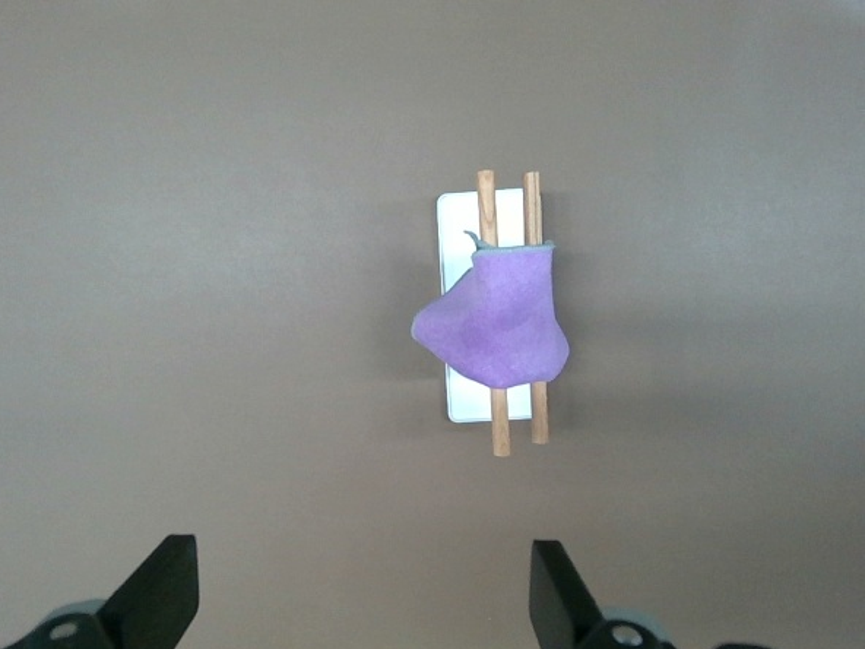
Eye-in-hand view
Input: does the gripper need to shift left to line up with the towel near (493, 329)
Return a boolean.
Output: false
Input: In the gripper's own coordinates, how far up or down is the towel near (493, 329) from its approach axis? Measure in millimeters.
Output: Move 58 millimeters up.
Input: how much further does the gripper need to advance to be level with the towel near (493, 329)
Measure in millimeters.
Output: 308 millimeters more.
